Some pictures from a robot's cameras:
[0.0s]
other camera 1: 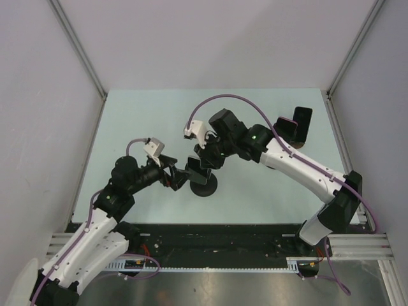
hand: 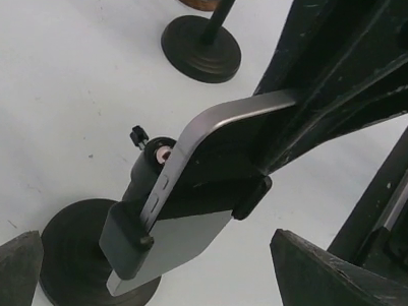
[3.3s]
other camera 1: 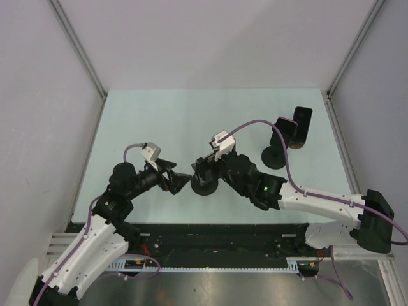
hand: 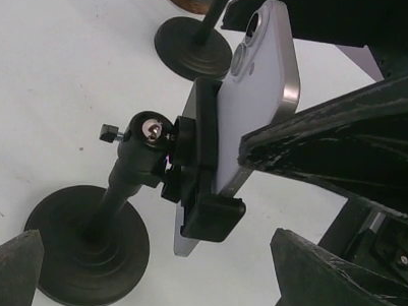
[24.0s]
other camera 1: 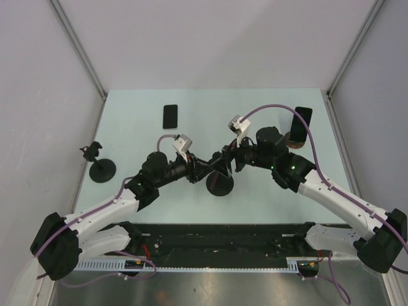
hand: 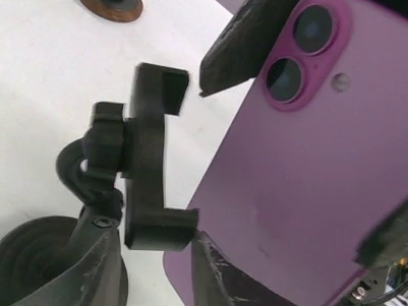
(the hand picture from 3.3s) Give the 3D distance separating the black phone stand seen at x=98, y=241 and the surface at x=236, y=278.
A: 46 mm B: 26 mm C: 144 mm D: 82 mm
C: 144 mm
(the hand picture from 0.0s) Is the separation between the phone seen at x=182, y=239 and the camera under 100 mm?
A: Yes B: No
B: No
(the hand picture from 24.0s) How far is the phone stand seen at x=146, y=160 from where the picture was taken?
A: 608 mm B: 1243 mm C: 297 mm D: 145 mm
D: 145 mm
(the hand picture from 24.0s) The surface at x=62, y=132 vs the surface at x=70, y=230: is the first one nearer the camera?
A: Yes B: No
B: No
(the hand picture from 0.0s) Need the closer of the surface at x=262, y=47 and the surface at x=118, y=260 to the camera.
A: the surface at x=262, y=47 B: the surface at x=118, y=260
B: the surface at x=118, y=260
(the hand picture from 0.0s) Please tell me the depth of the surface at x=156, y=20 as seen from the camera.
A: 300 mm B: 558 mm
B: 558 mm
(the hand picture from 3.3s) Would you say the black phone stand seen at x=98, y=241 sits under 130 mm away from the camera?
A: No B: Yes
A: No
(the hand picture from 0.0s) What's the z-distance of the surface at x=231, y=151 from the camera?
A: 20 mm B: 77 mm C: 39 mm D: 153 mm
D: 153 mm
